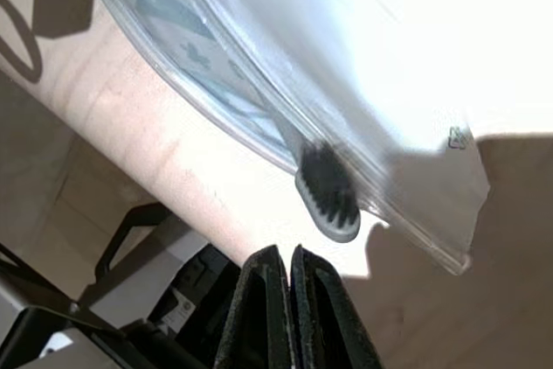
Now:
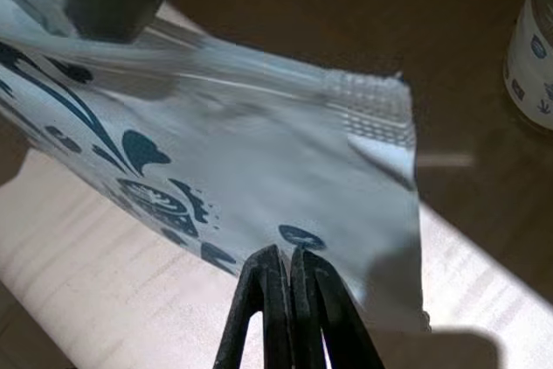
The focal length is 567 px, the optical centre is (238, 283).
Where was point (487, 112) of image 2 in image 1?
out of view
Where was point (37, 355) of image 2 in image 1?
[102, 206]
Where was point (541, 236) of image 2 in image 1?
out of view
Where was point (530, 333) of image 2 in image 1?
out of view
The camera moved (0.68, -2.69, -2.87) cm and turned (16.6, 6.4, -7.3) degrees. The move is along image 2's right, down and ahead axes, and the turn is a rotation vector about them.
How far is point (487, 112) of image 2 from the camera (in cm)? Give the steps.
In image 1: out of view, so can't triangulate
Depth by eye: about 29.9 cm
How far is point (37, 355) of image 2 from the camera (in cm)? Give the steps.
In image 1: (102, 206)
Lens distortion: small
Without the rotation = (102, 206) rotated by (-16.6, -6.4, 7.3) degrees = (34, 350)
Disparity in y = 350 - 355 = -5 px, too small to triangulate
Depth by eye: about 126.4 cm
